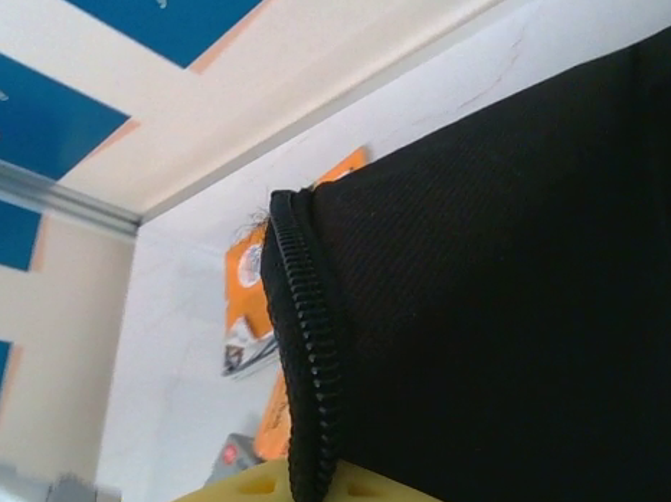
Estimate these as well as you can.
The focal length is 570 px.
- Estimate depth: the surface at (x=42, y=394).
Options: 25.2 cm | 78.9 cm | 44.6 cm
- 78.9 cm
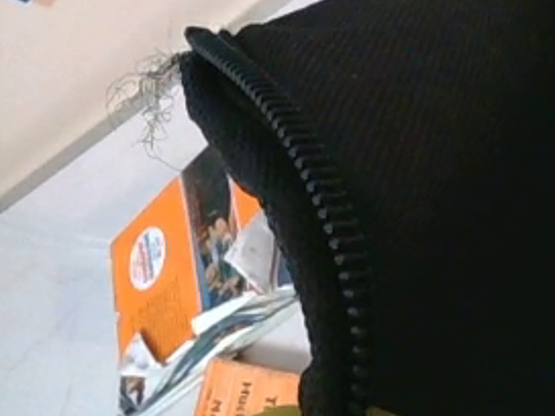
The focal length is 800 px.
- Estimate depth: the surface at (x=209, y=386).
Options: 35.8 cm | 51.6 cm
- 51.6 cm
